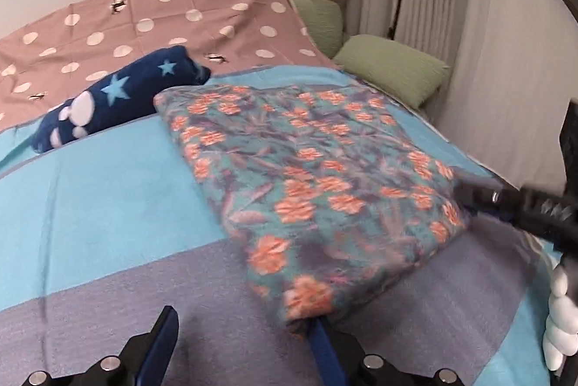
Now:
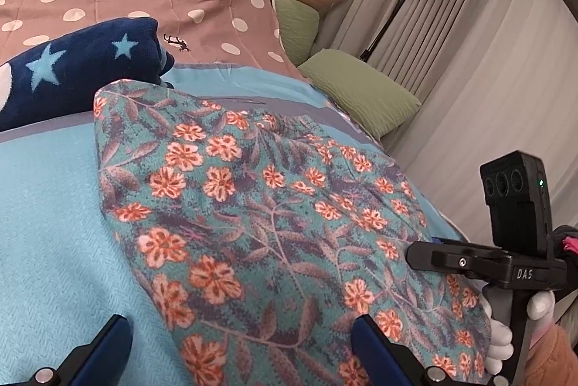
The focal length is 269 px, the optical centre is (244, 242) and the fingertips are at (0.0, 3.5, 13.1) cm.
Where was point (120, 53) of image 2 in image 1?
[166, 72]
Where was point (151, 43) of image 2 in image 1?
[185, 61]
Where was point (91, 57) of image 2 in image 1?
[147, 78]
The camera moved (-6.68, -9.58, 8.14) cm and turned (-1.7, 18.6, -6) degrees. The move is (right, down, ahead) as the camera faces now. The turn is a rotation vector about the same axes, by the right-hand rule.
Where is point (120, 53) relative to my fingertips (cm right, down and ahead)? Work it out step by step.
Same point in image 1: (166, 72)
Lens distortion: too large to triangulate
Depth by eye ≈ 18.9 cm
Right of the camera ≈ -11.7 cm
Down from the camera ≈ -17.9 cm
From the fingertips = (right, down, depth) - fingertips = (-11.7, -17.9, 18.9) - (0.0, 3.5, 13.1) = (-11.7, -21.4, 5.8) cm
Would closing now pinch that exact spot? no
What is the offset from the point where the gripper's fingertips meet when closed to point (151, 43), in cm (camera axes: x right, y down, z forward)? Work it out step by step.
Same point in image 1: (185, 61)
Lens distortion: too large to triangulate
Depth by eye ≈ 20.1 cm
Right of the camera ≈ -9.2 cm
Down from the camera ≈ -19.7 cm
From the fingertips = (right, down, depth) - fingertips = (-9.2, -19.7, 20.1) - (0.0, 3.5, 13.1) = (-9.2, -23.2, 7.0) cm
Would closing now pinch that exact spot? no
